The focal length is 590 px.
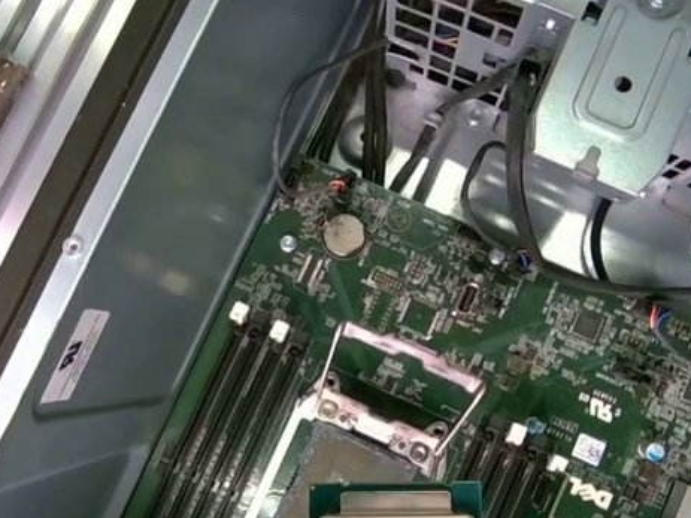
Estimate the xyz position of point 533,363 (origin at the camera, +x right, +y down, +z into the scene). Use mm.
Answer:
(89, 49, 274)

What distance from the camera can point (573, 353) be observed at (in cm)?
27.4

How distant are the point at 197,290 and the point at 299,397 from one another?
7.0 centimetres

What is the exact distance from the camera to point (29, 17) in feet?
1.142

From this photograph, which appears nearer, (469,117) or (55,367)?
(55,367)

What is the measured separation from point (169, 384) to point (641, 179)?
21.0 centimetres

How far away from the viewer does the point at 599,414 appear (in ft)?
0.878

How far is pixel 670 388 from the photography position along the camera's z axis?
268mm

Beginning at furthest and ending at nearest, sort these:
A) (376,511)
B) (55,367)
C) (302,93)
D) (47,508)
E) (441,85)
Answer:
(441,85), (302,93), (47,508), (55,367), (376,511)

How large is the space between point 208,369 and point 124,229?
13.1 centimetres

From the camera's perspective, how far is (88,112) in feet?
0.476

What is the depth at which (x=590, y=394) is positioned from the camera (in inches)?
10.62

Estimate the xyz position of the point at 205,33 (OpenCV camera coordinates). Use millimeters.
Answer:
(-35, -56, 152)

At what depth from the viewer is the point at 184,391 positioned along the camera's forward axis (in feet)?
0.916

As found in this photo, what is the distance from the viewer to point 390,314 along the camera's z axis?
0.925 feet

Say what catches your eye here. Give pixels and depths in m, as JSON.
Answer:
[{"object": "cpu cover", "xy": [411, 350], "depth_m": 0.272}]

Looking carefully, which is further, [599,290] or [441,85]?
[441,85]

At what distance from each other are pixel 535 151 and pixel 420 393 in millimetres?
125
